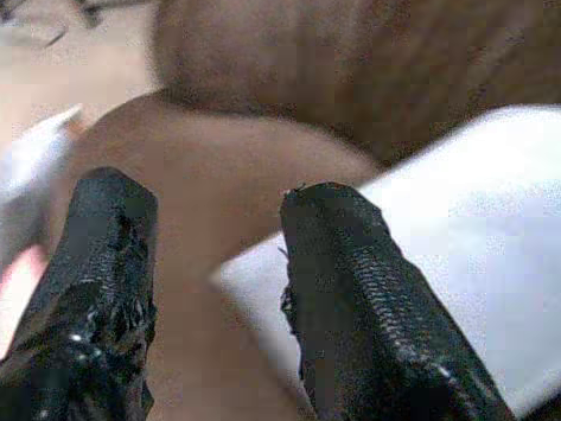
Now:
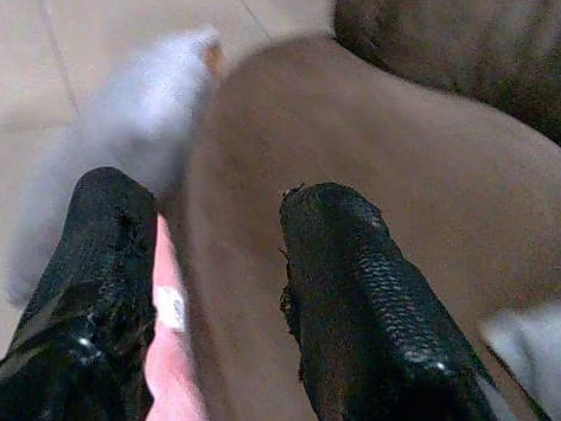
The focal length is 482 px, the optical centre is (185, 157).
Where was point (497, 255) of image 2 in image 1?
[244, 221]
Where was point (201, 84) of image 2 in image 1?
[64, 150]
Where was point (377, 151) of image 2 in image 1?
[170, 171]
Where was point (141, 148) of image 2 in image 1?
[16, 204]
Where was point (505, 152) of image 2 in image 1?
[274, 150]
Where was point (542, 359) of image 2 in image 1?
[239, 274]
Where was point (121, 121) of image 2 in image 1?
[1, 189]
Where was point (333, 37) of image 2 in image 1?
[159, 94]
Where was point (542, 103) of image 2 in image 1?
[304, 110]
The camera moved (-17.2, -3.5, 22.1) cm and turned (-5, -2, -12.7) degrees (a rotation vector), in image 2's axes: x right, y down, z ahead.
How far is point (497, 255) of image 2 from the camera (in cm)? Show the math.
In image 1: (244, 221)
Lens distortion: small
Without the rotation = (244, 221) rotated by (5, 2, 12.7) degrees = (250, 192)
Disparity in x = 250 - 497 = -247 px
Pixels from centre = 250 - 185 = 65 px
Depth = (focal length * move right - pixels from centre * move ahead) / disparity = (482 * (-17.2) - 65 * 22.1) / (-247) = (-8290.4 - 1436.5) / (-247) = -9726.9 / (-247) = 39.4 cm
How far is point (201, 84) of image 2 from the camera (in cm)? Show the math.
In image 1: (64, 150)
Lens distortion: small
Without the rotation = (64, 150) rotated by (5, 2, 12.7) degrees = (90, 84)
Disparity in x = 90 - 201 = -111 px
Pixels from centre = 90 - 185 = -95 px
Depth = (focal length * move right - pixels from centre * move ahead) / disparity = (482 * (-17.2) - (-95) * 22.1) / (-111) = (-8290.4 - (-2099.5)) / (-111) = -6190.9 / (-111) = 55.8 cm
